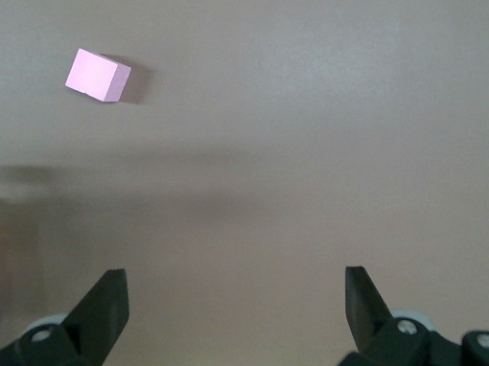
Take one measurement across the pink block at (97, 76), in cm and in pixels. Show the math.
Physical size ≈ 5.9 cm
Edges: (90, 95), (105, 58)
Size in pixels = √((105 − 90)² + (95 − 58)²) = 40 px
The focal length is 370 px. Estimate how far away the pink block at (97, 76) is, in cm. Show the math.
Distance from the camera = focal length × physical size / size in pixels = 370 × 5.9 / 40 = 54.6 cm
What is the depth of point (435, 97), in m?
0.599
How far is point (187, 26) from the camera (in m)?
0.591
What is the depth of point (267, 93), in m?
0.603
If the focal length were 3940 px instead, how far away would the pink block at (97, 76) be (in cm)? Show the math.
Distance from the camera = focal length × physical size / size in pixels = 3940 × 5.9 / 40 = 581.1 cm
